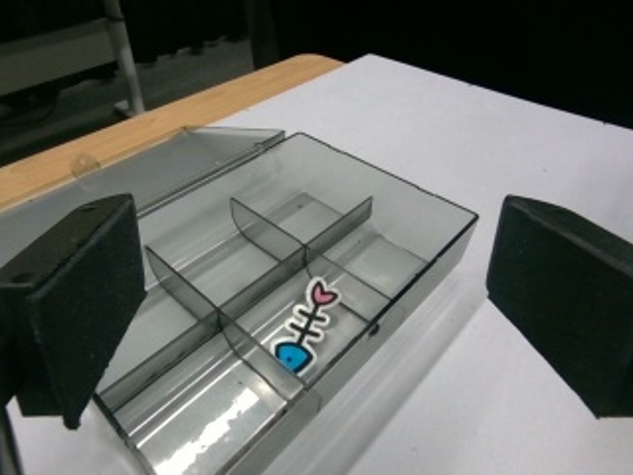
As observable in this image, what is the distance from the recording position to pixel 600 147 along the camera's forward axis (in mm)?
365

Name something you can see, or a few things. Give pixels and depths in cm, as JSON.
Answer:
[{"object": "fish-bone sticker", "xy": [305, 337], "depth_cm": 20.3}]

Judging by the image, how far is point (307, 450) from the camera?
0.173m

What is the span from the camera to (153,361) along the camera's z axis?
172 millimetres

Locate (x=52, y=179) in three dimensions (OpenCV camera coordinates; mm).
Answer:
(-212, -47, 327)

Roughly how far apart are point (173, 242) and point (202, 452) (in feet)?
0.366

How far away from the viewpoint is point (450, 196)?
308mm

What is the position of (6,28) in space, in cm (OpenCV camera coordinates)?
(-121.3, -82.0, 157.4)

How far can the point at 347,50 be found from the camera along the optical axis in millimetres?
1086

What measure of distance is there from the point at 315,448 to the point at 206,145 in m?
0.228

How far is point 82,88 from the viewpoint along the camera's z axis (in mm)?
1943

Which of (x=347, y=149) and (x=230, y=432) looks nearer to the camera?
(x=230, y=432)

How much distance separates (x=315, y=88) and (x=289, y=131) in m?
0.094

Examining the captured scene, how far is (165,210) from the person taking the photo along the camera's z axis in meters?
0.220

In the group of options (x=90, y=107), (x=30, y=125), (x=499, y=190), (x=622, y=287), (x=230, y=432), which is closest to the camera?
(x=622, y=287)

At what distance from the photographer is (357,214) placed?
25.3 centimetres

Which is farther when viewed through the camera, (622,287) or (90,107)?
(90,107)

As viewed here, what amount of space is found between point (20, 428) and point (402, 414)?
0.161m
